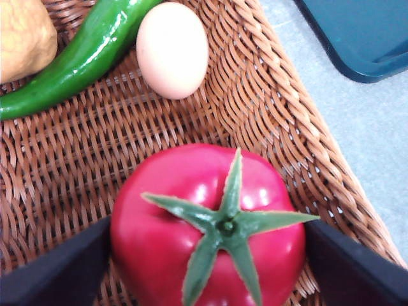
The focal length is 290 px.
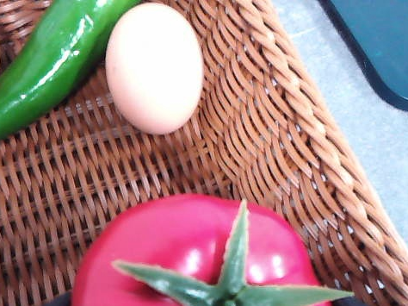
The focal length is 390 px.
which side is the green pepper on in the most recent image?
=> left
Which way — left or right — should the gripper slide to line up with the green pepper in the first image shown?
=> left
